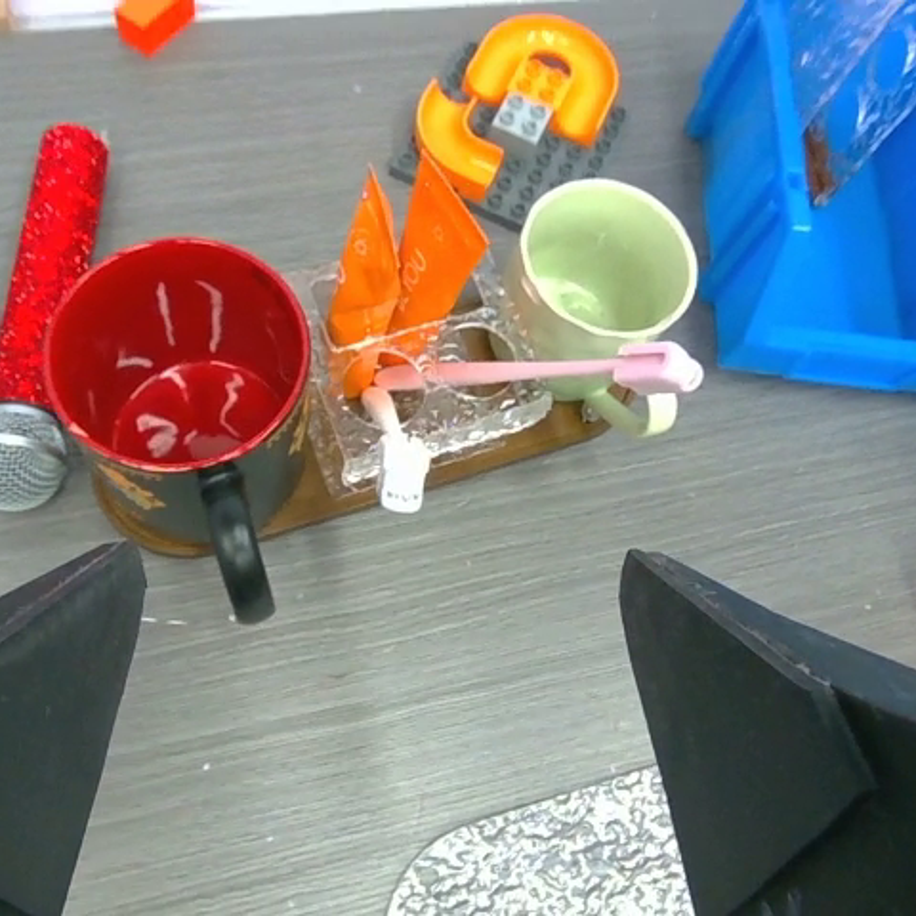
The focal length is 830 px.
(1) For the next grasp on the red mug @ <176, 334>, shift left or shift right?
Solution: Left.
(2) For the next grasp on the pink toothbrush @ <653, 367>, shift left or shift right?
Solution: Right.
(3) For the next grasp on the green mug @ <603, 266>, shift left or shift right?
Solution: Right.
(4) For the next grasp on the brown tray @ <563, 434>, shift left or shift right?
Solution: Right.
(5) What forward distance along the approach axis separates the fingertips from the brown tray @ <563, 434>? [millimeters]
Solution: 222 millimeters.
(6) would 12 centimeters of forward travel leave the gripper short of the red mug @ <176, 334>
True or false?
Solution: True.
